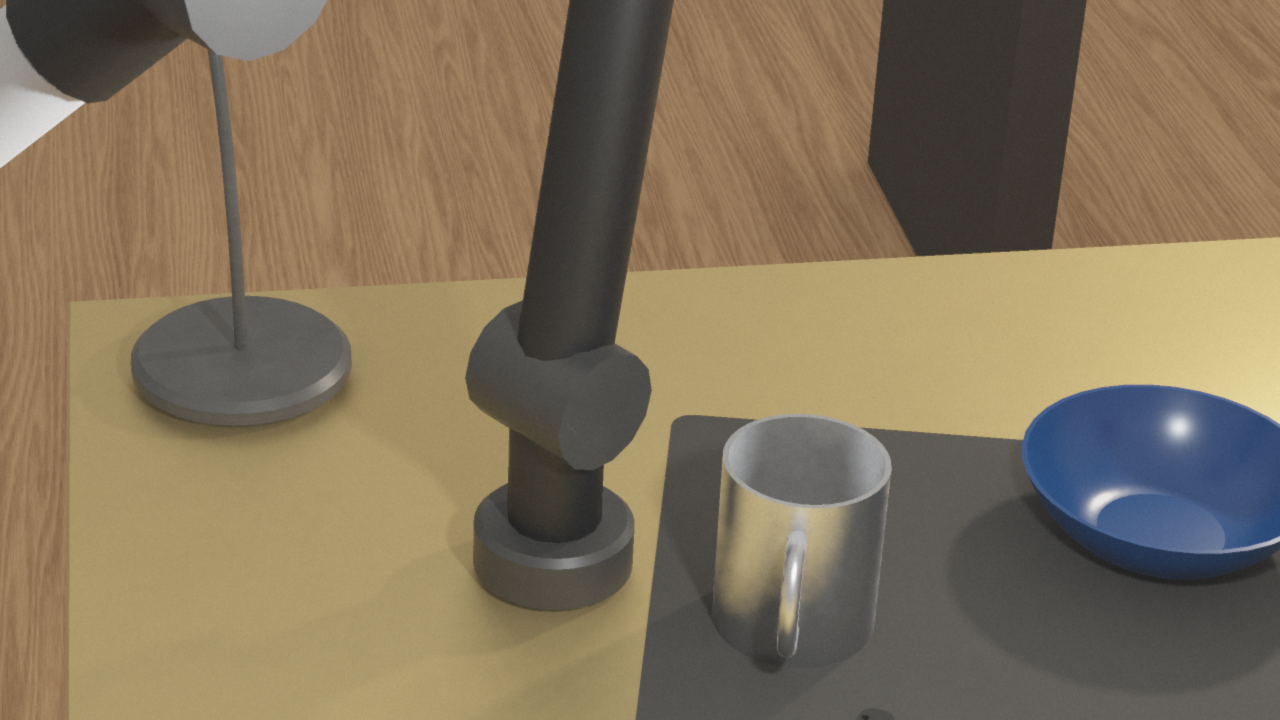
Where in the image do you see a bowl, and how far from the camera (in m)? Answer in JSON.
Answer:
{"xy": [1159, 478], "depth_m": 1.568}

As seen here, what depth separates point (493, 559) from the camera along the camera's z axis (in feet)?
4.73

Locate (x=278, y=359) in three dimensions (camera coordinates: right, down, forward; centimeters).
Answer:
(-21.9, 0.0, 162.0)

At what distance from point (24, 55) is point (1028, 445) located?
29.44 inches

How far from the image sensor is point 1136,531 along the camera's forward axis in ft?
5.01

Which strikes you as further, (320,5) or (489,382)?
(489,382)

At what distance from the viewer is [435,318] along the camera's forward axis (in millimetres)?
1703

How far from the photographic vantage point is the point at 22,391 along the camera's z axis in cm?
290.7

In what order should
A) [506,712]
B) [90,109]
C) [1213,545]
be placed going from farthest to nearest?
[90,109], [1213,545], [506,712]

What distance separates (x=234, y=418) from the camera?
1578 mm

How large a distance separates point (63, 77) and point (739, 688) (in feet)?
1.96

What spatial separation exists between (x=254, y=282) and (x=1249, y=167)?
51.24 inches

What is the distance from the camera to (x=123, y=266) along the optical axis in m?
3.14

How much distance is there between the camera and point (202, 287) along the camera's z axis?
311.1cm

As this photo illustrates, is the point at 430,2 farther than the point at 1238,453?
Yes

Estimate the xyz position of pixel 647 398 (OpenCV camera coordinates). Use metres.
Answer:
(0.004, 0.020, 1.418)

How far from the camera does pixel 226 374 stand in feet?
5.26

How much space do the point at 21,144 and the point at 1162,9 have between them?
3.13 metres
